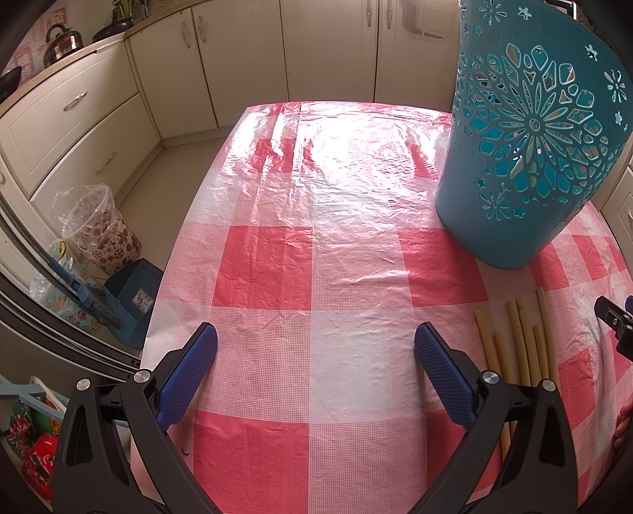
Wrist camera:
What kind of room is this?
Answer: A kitchen
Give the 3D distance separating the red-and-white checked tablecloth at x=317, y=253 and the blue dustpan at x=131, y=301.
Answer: 726 millimeters
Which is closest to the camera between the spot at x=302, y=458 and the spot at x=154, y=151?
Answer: The spot at x=302, y=458
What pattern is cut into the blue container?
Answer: It has a cut-out flower pattern, with smaller flowers around a large one.
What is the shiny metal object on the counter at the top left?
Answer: It is a kettle with a dark handle.
